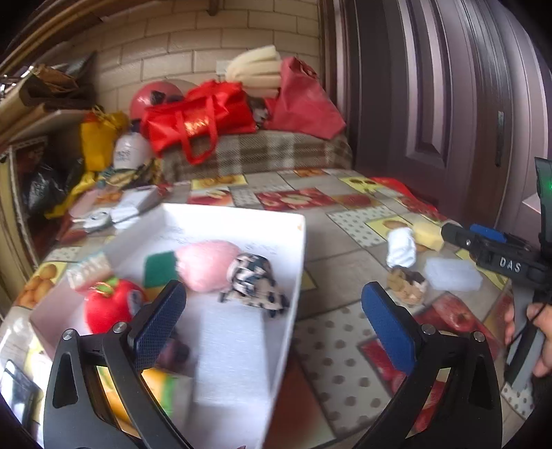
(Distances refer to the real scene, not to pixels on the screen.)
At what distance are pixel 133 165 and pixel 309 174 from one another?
673 mm

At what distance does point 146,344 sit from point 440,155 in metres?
0.877

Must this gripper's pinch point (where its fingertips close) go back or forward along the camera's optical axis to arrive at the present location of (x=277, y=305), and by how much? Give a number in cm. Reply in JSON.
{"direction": "forward", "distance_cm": 4.6}

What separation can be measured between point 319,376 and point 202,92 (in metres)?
0.835

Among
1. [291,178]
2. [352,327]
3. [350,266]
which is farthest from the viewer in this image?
[291,178]

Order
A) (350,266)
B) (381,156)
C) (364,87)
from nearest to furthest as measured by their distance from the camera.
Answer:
1. (350,266)
2. (364,87)
3. (381,156)

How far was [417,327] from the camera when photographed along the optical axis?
0.063 metres

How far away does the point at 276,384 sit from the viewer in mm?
103

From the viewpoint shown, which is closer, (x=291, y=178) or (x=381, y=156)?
(x=291, y=178)

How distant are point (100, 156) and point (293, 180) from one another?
0.781 meters

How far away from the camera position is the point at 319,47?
2.793ft

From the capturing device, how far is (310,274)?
9.91 inches

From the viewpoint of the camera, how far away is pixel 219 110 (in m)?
0.619

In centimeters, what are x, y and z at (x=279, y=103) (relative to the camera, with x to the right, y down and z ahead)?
(2.4, -44.9, 68.6)

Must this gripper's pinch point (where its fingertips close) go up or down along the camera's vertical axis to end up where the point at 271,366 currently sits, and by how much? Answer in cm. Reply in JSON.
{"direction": "down", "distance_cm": 6.6}

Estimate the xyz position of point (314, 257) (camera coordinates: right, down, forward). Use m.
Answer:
(0.055, 0.043, 0.282)

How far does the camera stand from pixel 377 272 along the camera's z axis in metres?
0.250

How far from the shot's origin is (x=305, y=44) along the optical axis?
84.1 cm

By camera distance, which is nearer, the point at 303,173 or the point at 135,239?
the point at 135,239

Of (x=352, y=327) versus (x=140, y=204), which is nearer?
(x=352, y=327)

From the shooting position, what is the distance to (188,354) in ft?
0.448

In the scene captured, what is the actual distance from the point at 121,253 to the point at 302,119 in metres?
0.697

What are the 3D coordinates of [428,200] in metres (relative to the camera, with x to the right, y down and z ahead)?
(0.597, -0.099, 0.655)

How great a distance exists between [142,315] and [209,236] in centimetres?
25.2

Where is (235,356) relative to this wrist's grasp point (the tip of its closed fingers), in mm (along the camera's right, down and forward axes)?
(-27, 60, 1)

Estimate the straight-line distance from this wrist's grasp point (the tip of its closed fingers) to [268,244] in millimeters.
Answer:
173

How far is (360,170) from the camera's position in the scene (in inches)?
32.95
